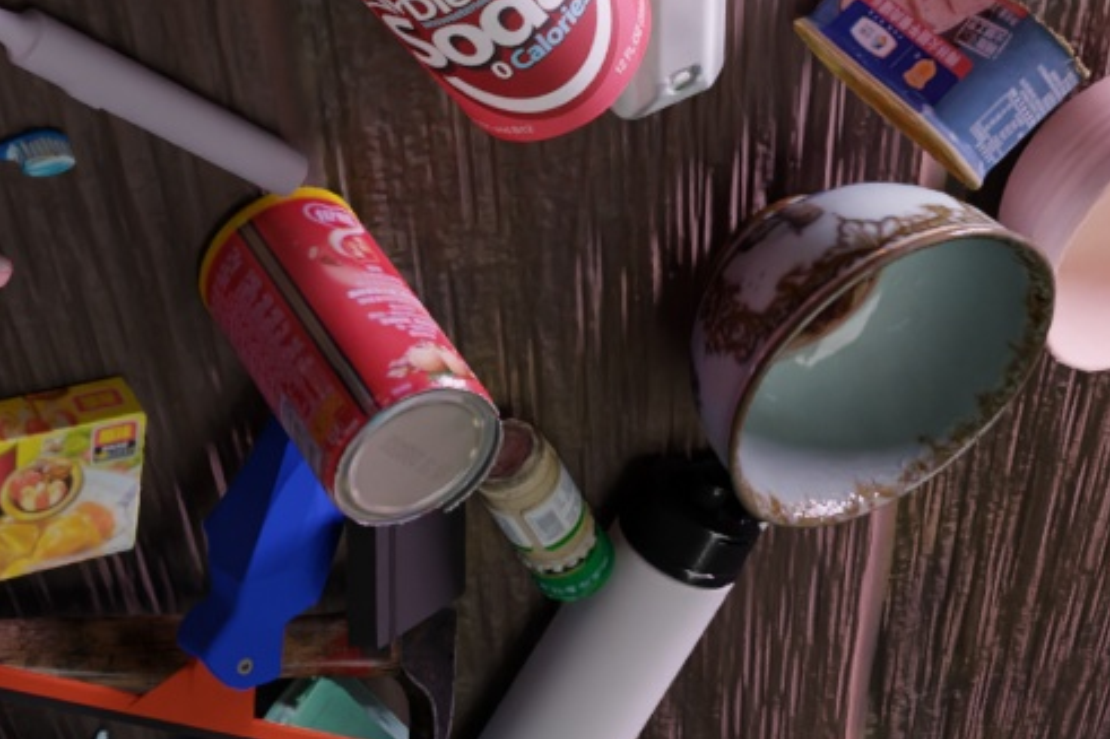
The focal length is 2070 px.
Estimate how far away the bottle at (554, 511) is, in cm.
94.6
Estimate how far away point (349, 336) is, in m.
0.722
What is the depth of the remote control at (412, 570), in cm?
85.1
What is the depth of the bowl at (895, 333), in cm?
89.4
